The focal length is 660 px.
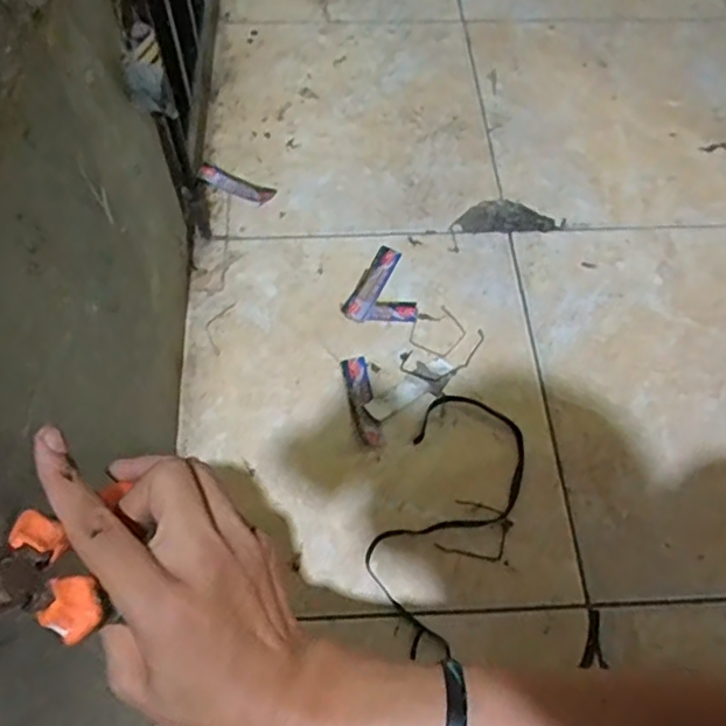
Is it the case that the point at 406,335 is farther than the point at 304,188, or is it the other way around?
the point at 304,188

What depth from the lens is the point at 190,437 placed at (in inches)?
23.70

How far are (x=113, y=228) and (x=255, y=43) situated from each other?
59.2 cm

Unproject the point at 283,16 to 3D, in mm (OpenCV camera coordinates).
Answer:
(-115, -497, 945)

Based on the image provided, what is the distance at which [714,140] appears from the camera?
81.6 centimetres

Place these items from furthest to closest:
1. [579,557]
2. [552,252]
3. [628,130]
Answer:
[628,130], [552,252], [579,557]

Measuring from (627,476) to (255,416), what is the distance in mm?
341

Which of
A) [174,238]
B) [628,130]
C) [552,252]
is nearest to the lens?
[174,238]

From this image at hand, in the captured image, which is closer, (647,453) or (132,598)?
(132,598)

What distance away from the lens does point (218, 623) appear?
0.29 m

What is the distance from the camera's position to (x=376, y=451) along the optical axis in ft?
1.96

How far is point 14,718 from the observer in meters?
0.29

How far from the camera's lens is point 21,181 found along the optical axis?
0.31 m

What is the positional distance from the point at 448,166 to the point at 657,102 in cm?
29.2

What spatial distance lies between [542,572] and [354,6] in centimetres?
81.4

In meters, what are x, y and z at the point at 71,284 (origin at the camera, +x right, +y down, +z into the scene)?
(-0.166, -0.045, 0.374)

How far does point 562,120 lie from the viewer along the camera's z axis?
2.665 feet

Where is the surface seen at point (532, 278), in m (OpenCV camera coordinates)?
(0.182, -0.091, 0.704)

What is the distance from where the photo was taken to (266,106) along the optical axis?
83.3cm

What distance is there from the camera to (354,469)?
1.924 ft

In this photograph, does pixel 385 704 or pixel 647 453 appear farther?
pixel 647 453

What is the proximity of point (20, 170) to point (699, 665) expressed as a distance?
56.9 centimetres

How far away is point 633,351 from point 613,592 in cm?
23.7
